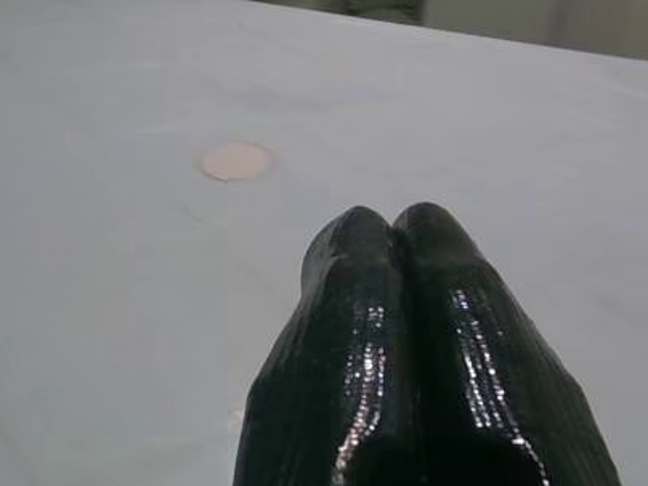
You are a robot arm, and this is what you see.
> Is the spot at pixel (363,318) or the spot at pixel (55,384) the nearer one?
spot at pixel (363,318)
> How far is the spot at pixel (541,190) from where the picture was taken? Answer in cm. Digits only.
36.3
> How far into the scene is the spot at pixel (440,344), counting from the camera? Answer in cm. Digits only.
6.7
